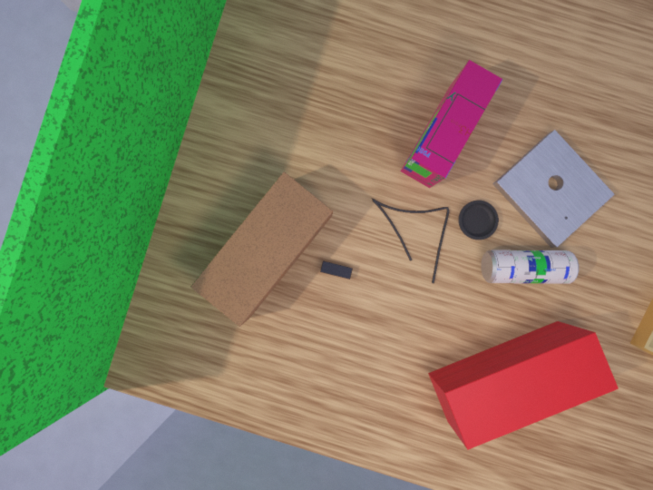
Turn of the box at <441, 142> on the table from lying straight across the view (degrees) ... 60
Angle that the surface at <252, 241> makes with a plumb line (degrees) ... 90
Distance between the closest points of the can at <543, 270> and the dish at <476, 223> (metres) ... 0.020
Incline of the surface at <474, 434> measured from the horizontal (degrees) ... 0
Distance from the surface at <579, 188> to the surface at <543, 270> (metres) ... 0.160
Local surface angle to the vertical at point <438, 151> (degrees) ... 90
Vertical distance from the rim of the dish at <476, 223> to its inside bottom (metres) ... 0.008
